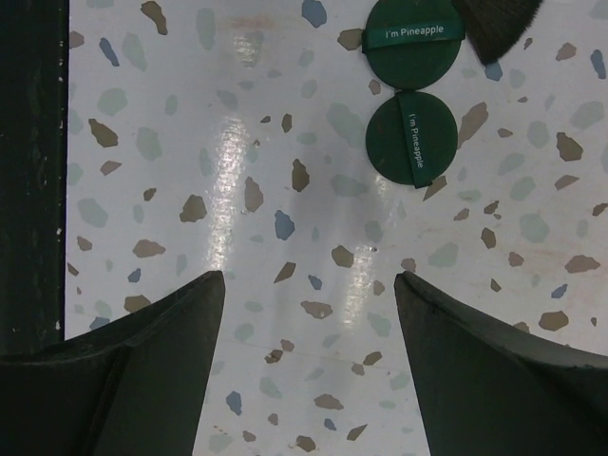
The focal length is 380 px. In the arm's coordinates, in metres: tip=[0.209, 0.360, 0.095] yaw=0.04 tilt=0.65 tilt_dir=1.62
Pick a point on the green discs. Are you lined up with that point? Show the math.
Green discs: at (413, 140)
Spot straight below the gripper: (310, 231)
Error right in the image ≈ 0.057 m
Error up in the image ≈ 0.055 m
Image right, in the arm's axes = (cos(yaw), sin(yaw)) = (cos(0.04), sin(0.04)) = (0.999, 0.040)
Image up, in the arm's axes = (-sin(yaw), cos(yaw)) = (-0.040, 0.999)
Move = error right · image right + error up · image up = 0.057 · (0.999, 0.040) + 0.055 · (-0.040, 0.999) = (0.055, 0.057) m
Target = tip + move = (0.209, 0.360) + (0.055, 0.057) = (0.264, 0.417) m
Distance to move = √(0.055² + 0.057²) = 0.079 m
Lined up (within 0.02 m)? 0.079 ≥ 0.02, so no
